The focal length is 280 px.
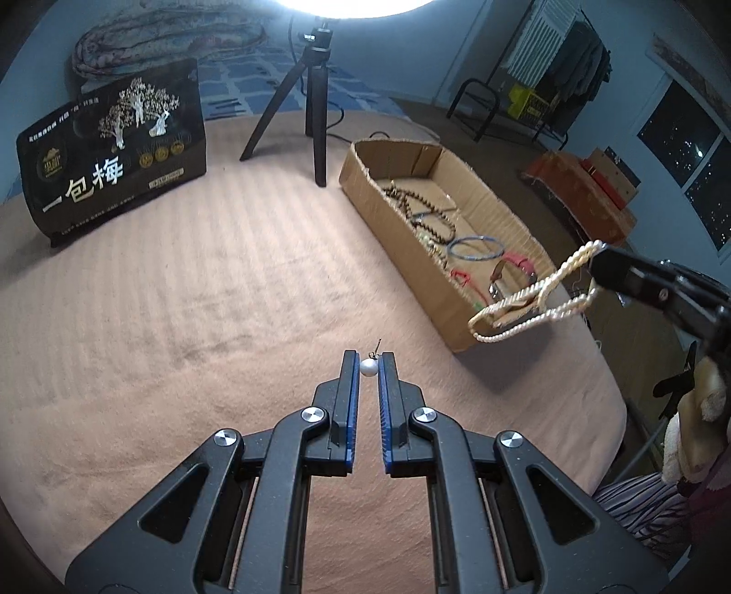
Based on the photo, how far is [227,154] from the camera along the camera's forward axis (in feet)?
1.082

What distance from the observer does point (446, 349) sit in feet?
0.850

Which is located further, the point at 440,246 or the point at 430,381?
the point at 440,246

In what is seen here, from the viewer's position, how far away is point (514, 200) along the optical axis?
50.18 inches

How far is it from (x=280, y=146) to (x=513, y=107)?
2.088m

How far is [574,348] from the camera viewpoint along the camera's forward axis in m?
0.324

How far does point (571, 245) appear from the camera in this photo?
1241 millimetres

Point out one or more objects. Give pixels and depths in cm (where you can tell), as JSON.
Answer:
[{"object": "black printed bag", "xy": [114, 151]}, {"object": "pearl earring", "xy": [368, 367], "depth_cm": 12.1}, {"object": "blanket", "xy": [206, 297], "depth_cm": 21.7}, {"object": "tripod", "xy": [315, 105], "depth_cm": 28.4}, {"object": "cardboard box", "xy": [402, 238], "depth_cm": 25.8}]

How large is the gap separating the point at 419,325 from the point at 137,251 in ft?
0.968

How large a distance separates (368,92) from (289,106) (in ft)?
1.017

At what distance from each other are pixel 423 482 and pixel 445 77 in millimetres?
2327

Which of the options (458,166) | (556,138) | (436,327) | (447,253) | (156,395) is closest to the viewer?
(156,395)

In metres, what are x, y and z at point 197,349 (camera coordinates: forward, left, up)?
(0.191, 0.133, -0.048)

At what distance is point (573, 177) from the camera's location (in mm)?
1178

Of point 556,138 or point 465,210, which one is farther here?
point 556,138

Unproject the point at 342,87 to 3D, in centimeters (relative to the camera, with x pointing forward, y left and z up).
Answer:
(64.3, 6.6, 56.6)

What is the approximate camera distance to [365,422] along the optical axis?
7.95 inches

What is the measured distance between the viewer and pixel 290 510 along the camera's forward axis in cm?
4.5
